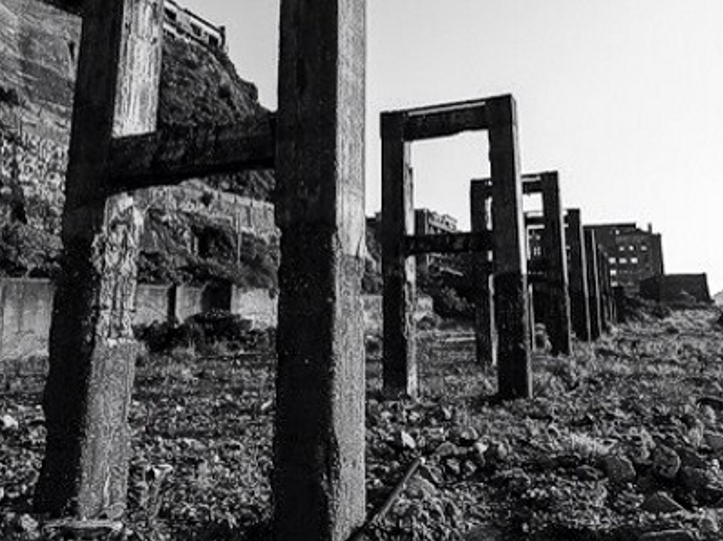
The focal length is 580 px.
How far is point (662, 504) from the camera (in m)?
3.240
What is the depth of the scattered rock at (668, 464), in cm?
373.0
